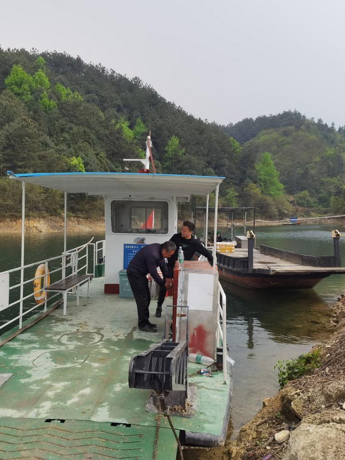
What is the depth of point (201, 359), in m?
5.17
